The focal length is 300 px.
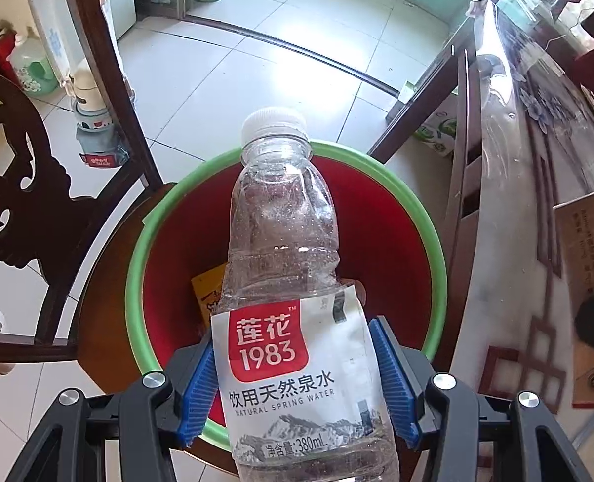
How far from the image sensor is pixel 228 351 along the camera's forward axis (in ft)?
0.289

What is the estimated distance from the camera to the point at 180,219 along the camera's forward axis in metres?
0.232

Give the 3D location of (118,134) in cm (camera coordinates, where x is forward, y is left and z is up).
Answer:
(34.5, 24.4, 14.7)

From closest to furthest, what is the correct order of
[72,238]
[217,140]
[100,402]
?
[100,402]
[72,238]
[217,140]

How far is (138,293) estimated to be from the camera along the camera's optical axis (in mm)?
182

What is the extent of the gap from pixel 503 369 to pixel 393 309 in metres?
0.139

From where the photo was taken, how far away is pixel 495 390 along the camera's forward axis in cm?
14.1

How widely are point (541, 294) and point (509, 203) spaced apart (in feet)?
0.250

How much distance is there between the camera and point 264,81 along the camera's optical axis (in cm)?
111.1

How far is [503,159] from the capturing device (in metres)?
0.219

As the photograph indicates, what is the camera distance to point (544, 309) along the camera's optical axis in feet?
0.537

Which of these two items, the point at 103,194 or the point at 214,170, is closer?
the point at 214,170

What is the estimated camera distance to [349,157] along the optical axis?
9.55 inches

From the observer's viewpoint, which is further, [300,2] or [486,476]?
[300,2]

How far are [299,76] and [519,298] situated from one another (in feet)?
4.096

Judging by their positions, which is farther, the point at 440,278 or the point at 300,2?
the point at 300,2

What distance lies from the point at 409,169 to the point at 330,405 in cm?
117.6

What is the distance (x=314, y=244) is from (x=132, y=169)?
400 millimetres

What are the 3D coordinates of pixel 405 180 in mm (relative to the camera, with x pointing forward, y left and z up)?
(1102, -417, 235)

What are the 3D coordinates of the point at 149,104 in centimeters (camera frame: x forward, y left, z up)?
(97.3, 56.1, 52.0)

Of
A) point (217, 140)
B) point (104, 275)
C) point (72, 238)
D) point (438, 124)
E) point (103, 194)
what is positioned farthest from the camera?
point (438, 124)

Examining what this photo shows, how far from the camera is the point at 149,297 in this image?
0.656 feet

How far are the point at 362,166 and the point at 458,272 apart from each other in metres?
0.123
